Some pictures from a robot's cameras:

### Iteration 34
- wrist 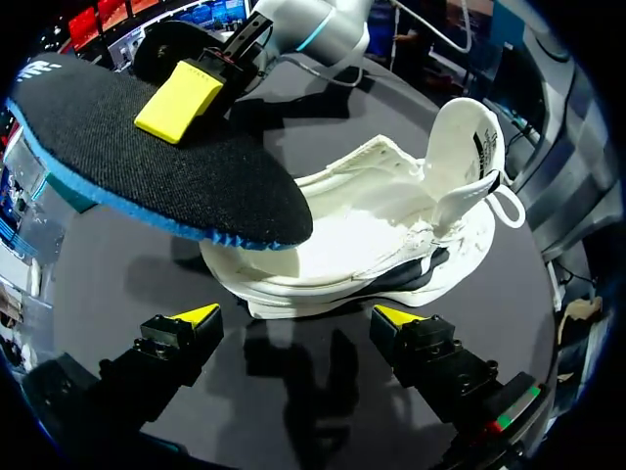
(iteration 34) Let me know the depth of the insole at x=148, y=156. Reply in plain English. That's 4.9 cm.

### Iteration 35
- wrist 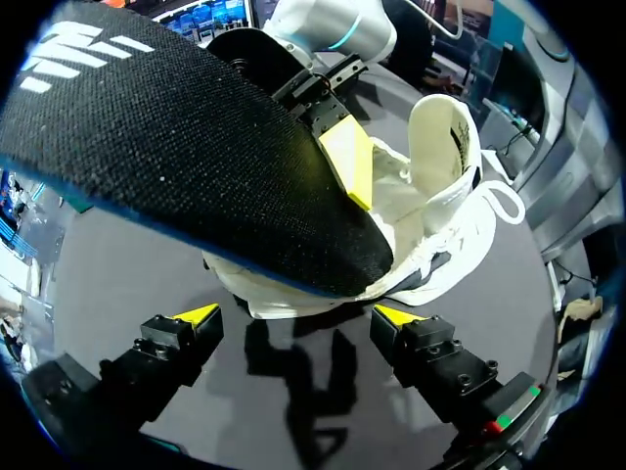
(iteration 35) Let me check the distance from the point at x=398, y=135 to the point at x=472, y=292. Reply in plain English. Just about 27.1 cm.
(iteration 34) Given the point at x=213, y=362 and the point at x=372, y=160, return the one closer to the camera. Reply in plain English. I'd say the point at x=372, y=160.
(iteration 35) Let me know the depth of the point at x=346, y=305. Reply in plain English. It's about 18.4 cm away.
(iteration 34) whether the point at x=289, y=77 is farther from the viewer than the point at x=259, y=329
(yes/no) Yes.
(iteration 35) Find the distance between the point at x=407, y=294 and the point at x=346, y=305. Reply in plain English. Best guess: 5.8 cm.
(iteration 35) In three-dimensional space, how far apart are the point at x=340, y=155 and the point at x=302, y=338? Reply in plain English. The distance is about 15.4 cm.
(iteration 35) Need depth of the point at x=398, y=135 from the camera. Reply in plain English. I'd estimate 30.2 cm.
